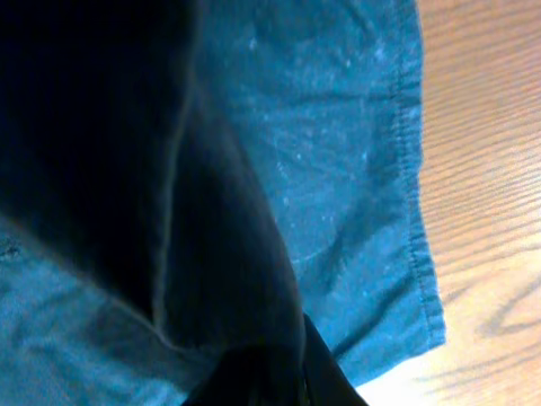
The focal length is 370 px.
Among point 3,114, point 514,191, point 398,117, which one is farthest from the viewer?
point 514,191

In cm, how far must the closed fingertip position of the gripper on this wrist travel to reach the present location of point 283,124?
11.5

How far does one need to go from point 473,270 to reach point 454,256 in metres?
0.022

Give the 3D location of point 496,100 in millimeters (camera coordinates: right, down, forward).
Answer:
(129, -58, 205)

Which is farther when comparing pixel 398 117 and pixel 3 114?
pixel 398 117

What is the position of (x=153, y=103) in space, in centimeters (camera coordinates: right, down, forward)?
(-5.4, -4.6, 16.9)

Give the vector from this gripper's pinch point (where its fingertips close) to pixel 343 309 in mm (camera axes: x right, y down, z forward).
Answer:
(43, 30, 124)

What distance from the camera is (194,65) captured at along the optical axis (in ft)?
0.546

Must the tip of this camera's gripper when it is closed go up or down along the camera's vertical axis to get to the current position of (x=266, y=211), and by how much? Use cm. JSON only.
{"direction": "up", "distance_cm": 2.9}

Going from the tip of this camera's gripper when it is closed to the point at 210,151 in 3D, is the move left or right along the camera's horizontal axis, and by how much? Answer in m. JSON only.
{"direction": "left", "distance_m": 0.030}

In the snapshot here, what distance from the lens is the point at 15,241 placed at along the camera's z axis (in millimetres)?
179

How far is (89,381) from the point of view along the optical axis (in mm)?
208

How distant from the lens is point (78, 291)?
191 mm

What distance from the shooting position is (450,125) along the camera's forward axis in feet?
0.668

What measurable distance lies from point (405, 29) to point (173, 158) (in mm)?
131

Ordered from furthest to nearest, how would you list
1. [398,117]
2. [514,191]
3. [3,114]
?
[514,191] > [398,117] > [3,114]

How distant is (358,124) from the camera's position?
0.627 feet

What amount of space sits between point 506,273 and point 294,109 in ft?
0.628

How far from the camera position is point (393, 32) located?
0.585 ft

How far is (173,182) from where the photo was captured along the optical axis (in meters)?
0.177

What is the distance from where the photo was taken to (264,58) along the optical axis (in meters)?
0.170

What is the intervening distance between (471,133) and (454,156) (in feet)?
0.052

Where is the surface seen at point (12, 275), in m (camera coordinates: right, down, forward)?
(-0.129, 0.036, 0.184)

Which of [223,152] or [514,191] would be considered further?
[514,191]

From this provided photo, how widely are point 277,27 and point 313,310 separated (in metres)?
0.153

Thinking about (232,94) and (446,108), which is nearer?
(232,94)
